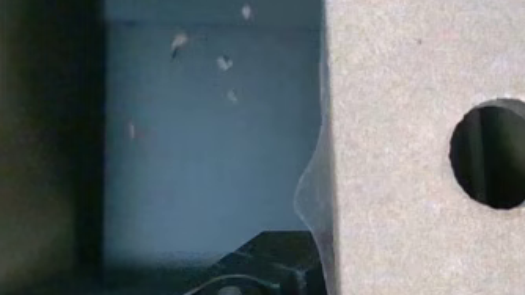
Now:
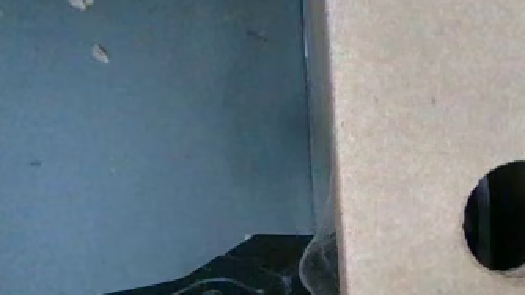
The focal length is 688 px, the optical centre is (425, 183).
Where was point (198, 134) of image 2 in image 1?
[285, 149]
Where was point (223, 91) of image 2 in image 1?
[303, 124]
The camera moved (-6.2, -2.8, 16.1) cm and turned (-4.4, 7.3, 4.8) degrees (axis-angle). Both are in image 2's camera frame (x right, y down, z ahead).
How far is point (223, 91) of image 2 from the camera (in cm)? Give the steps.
Same point in image 1: (303, 124)
Lens distortion: small
With the camera's turn undone = (303, 124) rotated by (4.4, -7.3, -4.8) degrees = (201, 82)
Shift in x = 201 - 223 = -22 px
Pixels from centre = 201 - 425 = -224 px
Depth = (focal length * move right - pixels from centre * move ahead) / shift = (688 * (-6.2) - (-224) * 16.1) / (-22) = (-4265.6 - (-3606.4)) / (-22) = -659.2 / (-22) = 30.0 cm
